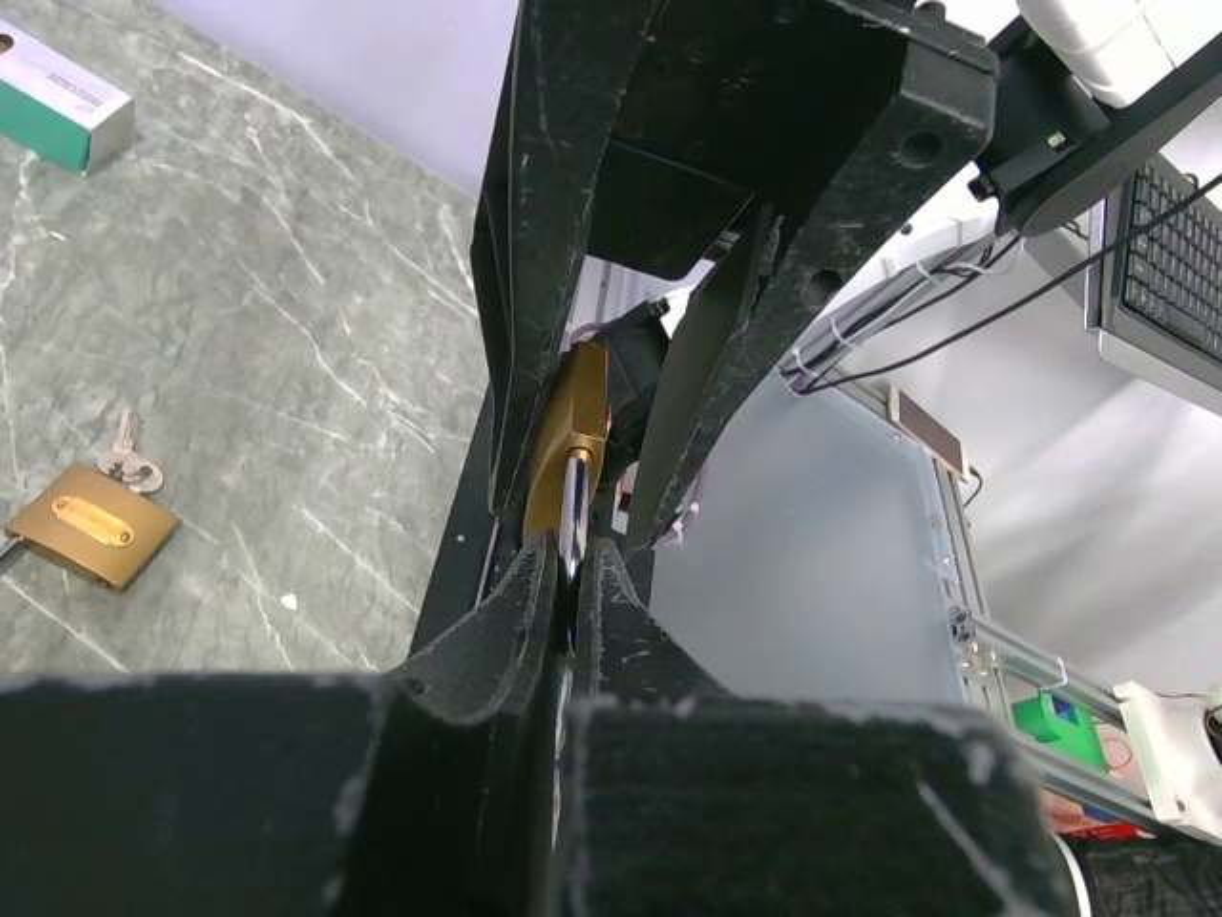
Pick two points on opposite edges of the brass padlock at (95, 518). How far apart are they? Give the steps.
Actual size ≈ 4.8 cm
Opposite edges: (66, 569), (117, 481)
Size in the image = √((117 - 66)² + (569 - 481)²) = 102 px
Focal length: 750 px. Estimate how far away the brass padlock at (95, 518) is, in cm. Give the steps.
Depth = focal length × actual size / size in the image = 750 × 4.8 / 102 = 35.3 cm
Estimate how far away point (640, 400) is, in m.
0.47
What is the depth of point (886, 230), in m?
0.15
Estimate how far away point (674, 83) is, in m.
0.14
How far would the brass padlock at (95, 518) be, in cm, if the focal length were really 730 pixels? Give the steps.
Depth = focal length × actual size / size in the image = 730 × 4.8 / 102 = 34.4 cm
